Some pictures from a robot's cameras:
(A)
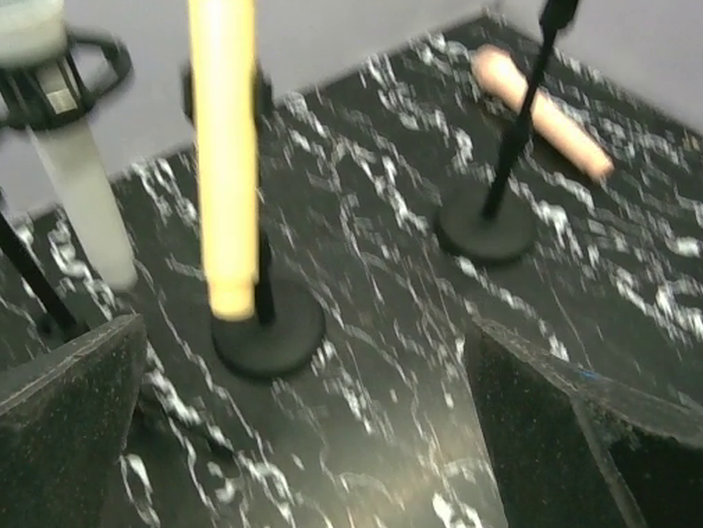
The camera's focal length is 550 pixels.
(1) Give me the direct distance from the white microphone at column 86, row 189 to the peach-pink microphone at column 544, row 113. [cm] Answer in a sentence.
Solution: distance from the white microphone at column 86, row 189 to the peach-pink microphone at column 544, row 113 is roughly 55.3 cm
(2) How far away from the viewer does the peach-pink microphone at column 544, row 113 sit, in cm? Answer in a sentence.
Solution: The range from the camera to the peach-pink microphone at column 544, row 113 is 68.4 cm.
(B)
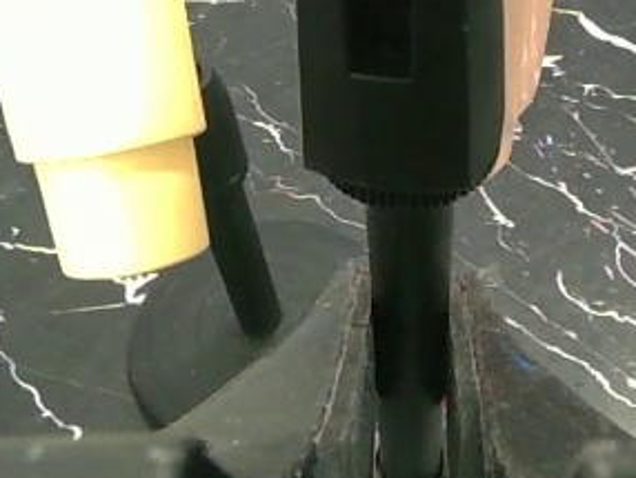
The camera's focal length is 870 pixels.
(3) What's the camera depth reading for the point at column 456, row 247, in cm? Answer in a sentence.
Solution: From where the picture was taken, the point at column 456, row 247 is about 37.8 cm away.
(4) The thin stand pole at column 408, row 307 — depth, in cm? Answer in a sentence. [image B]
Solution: Looking through the camera, the thin stand pole at column 408, row 307 is about 11.5 cm away.
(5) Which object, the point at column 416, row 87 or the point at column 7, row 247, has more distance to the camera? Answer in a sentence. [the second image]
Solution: Comparing the point at column 416, row 87 with the point at column 7, row 247, the object at greater depth is the point at column 7, row 247.
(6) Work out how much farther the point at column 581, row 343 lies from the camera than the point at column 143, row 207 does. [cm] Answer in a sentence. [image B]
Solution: Along the optical axis, the point at column 581, row 343 is offset behind the point at column 143, row 207 by 19.8 cm.
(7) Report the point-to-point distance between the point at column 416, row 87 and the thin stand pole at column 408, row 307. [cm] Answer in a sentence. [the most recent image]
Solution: The 3D distance between the point at column 416, row 87 and the thin stand pole at column 408, row 307 comes to 3.9 cm.
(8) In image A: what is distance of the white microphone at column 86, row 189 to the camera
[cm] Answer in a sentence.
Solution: The depth of the white microphone at column 86, row 189 is 33.4 cm.
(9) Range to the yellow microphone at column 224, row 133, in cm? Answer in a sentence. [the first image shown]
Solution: The yellow microphone at column 224, row 133 lies at roughly 28.3 cm from the camera.
